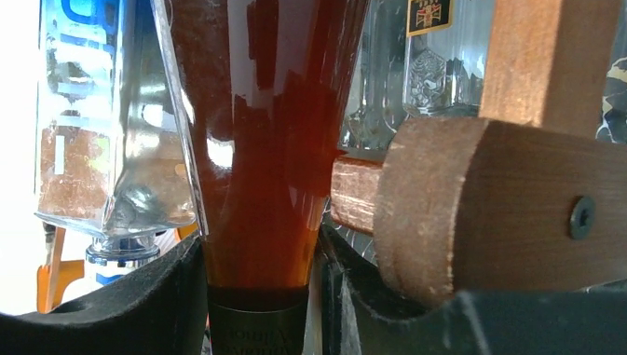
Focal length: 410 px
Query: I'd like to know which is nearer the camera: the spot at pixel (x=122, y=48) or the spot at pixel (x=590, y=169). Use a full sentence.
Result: Looking at the spot at pixel (x=122, y=48) and the spot at pixel (x=590, y=169), the camera sits closer to the spot at pixel (x=590, y=169).
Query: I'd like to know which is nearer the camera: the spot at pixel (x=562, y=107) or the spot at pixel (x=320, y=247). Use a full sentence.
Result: Looking at the spot at pixel (x=562, y=107) and the spot at pixel (x=320, y=247), the camera sits closer to the spot at pixel (x=562, y=107).
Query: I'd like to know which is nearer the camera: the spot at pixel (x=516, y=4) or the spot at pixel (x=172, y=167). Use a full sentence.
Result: Looking at the spot at pixel (x=516, y=4) and the spot at pixel (x=172, y=167), the camera sits closer to the spot at pixel (x=516, y=4).
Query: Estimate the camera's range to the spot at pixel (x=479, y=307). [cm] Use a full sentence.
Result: The image puts the spot at pixel (x=479, y=307) at a depth of 3.4 centimetres.
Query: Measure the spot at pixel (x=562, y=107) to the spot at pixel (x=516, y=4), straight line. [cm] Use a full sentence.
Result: The distance of the spot at pixel (x=562, y=107) from the spot at pixel (x=516, y=4) is about 1.9 centimetres.
